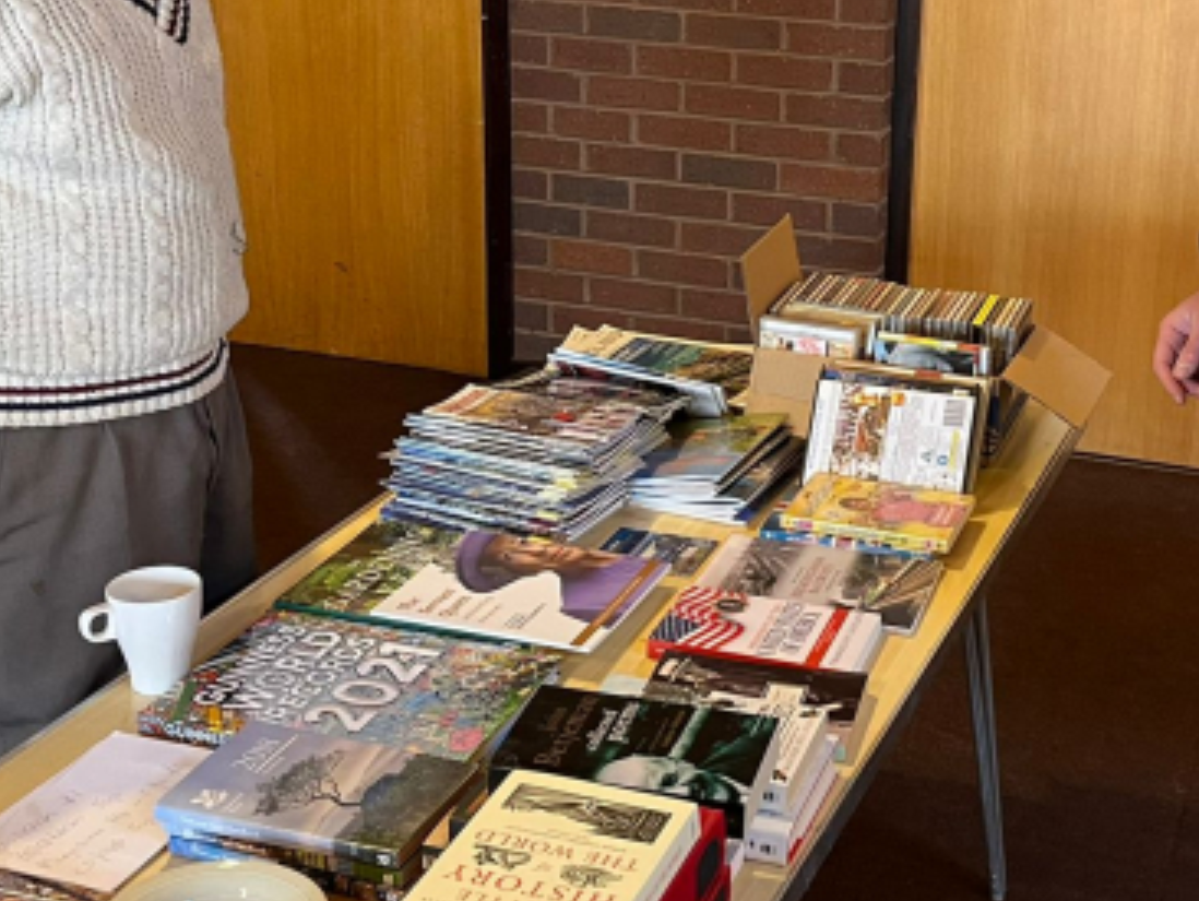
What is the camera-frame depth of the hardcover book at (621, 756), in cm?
148.7
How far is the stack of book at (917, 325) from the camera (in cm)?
234.2
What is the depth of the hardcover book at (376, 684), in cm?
164.2
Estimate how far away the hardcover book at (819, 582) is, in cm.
192.8
